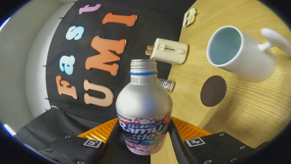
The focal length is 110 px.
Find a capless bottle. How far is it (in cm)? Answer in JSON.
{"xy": [143, 105], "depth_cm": 9.8}
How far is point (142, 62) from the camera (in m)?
0.10
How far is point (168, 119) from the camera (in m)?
0.11
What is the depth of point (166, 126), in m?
0.12
